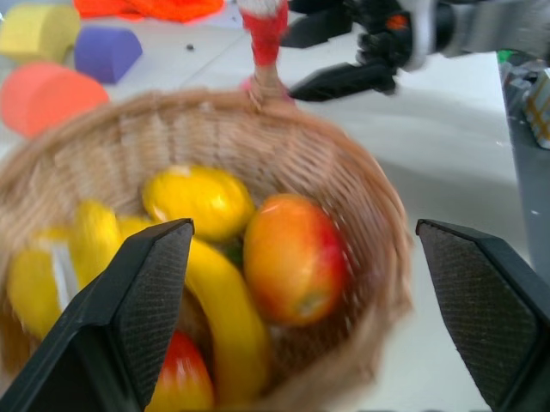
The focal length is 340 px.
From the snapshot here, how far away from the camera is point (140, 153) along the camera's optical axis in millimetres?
226

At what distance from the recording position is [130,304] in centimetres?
6.4

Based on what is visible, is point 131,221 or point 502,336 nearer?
point 502,336

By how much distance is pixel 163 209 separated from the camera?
221 millimetres

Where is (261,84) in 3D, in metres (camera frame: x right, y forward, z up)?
(-0.008, 0.203, 0.074)

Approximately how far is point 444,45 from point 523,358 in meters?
0.28

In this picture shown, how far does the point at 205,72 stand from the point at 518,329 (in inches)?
18.73

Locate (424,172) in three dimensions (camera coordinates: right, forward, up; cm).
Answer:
(14.4, 32.6, 3.4)

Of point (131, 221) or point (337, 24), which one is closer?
point (131, 221)

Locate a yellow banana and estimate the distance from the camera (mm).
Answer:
(225,318), 182 mm

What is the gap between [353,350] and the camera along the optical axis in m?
0.11

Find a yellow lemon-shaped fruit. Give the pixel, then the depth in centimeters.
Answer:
(199, 198), 22.2 centimeters

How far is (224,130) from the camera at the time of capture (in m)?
0.23

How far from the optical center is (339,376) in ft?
0.36

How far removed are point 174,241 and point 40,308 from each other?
0.11 m

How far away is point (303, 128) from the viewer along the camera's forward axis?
214mm

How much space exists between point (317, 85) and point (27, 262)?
0.22 m

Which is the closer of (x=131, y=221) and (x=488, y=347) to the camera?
(x=488, y=347)

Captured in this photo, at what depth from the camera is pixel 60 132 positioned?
17.9cm
